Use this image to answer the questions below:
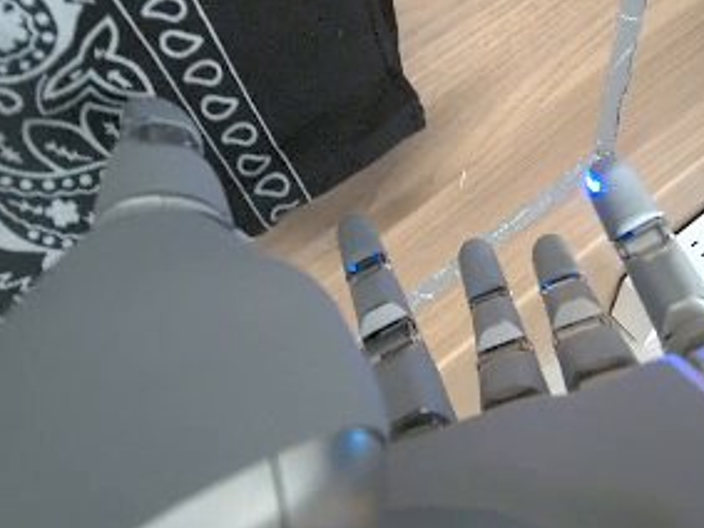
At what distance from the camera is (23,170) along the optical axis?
0.477 ft

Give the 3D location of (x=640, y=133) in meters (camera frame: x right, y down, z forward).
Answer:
(0.181, -0.075, 0.327)

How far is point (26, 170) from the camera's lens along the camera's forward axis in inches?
5.75

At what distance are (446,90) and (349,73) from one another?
5.2 cm

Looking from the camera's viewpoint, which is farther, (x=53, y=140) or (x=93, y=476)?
(x=53, y=140)

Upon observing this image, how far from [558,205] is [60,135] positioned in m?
0.27

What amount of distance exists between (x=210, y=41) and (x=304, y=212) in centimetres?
7.6

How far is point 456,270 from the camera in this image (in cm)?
30.8

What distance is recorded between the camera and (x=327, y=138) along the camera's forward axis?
0.19m

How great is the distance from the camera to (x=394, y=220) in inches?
9.69

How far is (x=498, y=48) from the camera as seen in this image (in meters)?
0.21

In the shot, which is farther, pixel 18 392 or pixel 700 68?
pixel 700 68

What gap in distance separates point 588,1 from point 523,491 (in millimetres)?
221

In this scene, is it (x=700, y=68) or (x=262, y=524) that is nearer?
(x=262, y=524)

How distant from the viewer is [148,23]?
137 millimetres

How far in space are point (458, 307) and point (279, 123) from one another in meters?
0.20

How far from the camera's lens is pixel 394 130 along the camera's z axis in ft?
0.66

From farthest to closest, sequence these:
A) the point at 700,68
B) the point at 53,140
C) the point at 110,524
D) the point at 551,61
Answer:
the point at 700,68 > the point at 551,61 > the point at 53,140 > the point at 110,524

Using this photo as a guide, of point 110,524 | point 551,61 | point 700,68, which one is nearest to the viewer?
point 110,524

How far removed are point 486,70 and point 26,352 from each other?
19.6cm

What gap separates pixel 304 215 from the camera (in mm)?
213

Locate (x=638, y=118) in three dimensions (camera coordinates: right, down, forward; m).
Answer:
(0.171, -0.080, 0.312)

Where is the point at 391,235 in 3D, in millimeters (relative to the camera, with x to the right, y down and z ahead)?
(19, -12, 253)
